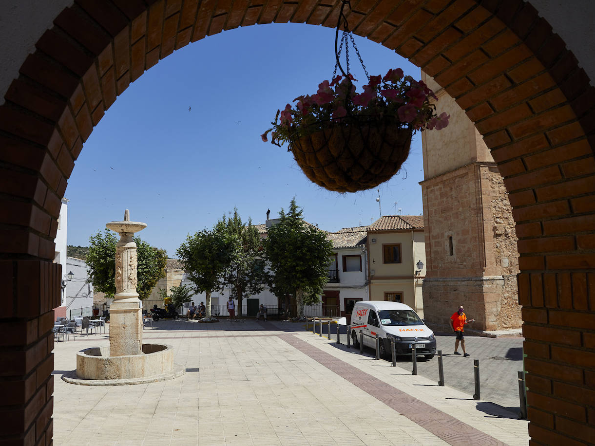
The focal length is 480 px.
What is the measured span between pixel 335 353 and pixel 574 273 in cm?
1317

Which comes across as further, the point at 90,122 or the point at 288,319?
the point at 288,319

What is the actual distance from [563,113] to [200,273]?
3173 cm

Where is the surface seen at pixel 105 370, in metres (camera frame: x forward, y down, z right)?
(10.71, 3.33, -4.32)

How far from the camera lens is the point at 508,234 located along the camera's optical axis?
67.0 ft

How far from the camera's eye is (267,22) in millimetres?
3009

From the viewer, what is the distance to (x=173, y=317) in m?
36.9

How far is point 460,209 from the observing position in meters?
21.3

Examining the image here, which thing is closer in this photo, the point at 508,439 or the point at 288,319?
the point at 508,439

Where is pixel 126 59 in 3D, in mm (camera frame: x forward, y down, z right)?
(2232, -770, -803)

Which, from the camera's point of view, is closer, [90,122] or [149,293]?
[90,122]

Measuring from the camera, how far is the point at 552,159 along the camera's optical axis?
2.75 metres

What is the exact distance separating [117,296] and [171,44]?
10381mm

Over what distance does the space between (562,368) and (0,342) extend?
9.24 feet

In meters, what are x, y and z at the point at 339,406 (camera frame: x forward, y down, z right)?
(8.23, 3.18, 0.72)

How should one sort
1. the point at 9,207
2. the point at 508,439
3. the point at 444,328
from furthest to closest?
the point at 444,328 → the point at 508,439 → the point at 9,207

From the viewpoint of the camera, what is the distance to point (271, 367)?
12.7 m

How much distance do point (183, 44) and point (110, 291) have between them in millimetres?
29964

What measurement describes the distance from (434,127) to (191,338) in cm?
2009

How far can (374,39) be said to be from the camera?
10.3 feet

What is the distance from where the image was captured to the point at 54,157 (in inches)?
74.7

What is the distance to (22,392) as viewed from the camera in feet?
5.55

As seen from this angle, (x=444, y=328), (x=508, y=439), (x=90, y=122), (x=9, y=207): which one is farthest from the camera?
(x=444, y=328)
